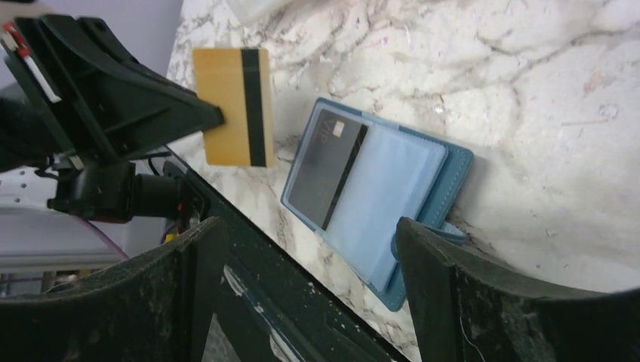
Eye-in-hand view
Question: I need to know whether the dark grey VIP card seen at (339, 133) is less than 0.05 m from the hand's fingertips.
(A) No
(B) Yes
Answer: A

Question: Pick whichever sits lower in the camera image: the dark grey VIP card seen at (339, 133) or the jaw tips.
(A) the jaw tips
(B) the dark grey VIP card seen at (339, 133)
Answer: A

